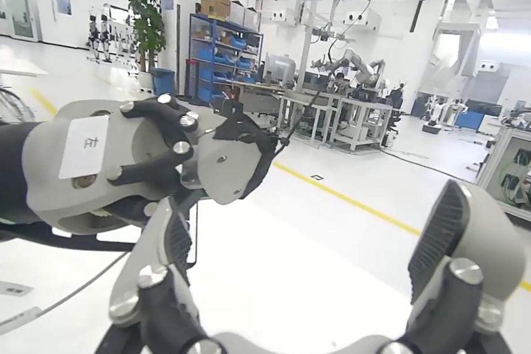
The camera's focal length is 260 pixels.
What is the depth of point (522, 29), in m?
5.218
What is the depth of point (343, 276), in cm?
50.5
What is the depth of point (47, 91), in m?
3.265
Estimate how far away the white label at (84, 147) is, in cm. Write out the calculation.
Physical size: about 2.0 cm
Edge pixels: (65, 144), (104, 150)
Size in the image = sqrt((104 - 65)^2 + (150 - 144)^2) = 39 px
Depth = focal length * physical size / size in the image = 260 * 2.0 / 39 = 13.3 cm
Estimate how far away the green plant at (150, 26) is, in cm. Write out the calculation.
Physical size: about 49.1 cm
Edge pixels: (134, 29), (164, 24)
Size in the image = sqrt((164 - 134)^2 + (29 - 24)^2) = 30 px
Depth = focal length * physical size / size in the image = 260 * 49.1 / 30 = 425.5 cm
